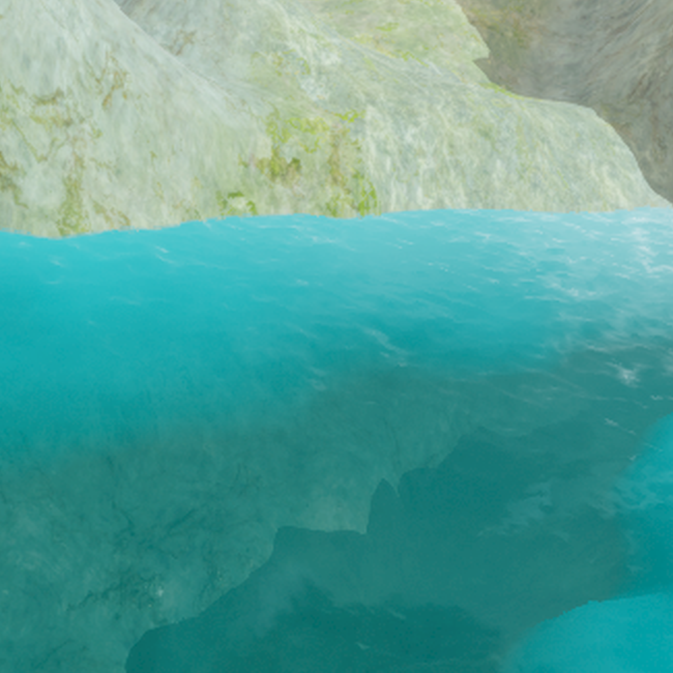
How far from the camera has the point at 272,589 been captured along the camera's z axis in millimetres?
17680

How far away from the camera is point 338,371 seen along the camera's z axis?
25208 millimetres

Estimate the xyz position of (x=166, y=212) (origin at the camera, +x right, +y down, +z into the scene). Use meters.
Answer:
(-6.05, -4.21, 23.66)

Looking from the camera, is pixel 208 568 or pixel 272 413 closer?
pixel 208 568

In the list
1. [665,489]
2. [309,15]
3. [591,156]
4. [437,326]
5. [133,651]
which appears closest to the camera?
[133,651]

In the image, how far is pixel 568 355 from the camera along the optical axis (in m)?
31.3

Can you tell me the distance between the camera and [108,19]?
78.6 ft

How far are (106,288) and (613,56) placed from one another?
35568mm

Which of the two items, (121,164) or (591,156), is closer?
(121,164)

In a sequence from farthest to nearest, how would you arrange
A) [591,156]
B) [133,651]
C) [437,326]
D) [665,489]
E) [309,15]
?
[591,156], [309,15], [437,326], [665,489], [133,651]

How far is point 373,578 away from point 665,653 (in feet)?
32.1

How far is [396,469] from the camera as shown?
24589 mm

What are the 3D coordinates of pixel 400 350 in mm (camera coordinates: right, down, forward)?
(2352, 755, 27084)

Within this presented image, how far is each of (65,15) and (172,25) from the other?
8.42 meters

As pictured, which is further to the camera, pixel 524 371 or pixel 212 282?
pixel 524 371

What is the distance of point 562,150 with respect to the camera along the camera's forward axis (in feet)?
120

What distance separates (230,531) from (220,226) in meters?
11.6

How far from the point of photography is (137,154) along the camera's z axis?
23.7 metres

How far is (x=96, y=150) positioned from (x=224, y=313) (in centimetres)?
701

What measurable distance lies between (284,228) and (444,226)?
8.10 metres

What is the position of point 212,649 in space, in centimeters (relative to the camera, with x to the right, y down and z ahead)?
(-339, 858, 1675)

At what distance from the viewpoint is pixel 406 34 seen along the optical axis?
43.3m

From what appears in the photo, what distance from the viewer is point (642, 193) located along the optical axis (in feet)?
127
